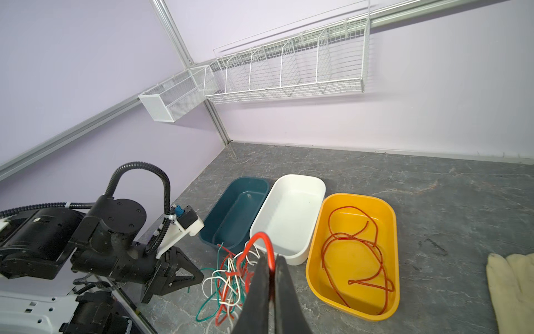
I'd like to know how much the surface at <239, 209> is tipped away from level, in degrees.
2 deg
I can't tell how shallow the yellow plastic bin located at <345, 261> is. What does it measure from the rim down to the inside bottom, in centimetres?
6.2 cm
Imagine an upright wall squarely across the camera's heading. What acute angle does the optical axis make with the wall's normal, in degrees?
37 deg
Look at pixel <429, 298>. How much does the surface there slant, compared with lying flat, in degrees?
0 deg
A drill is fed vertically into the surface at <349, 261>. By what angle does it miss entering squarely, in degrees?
1 deg
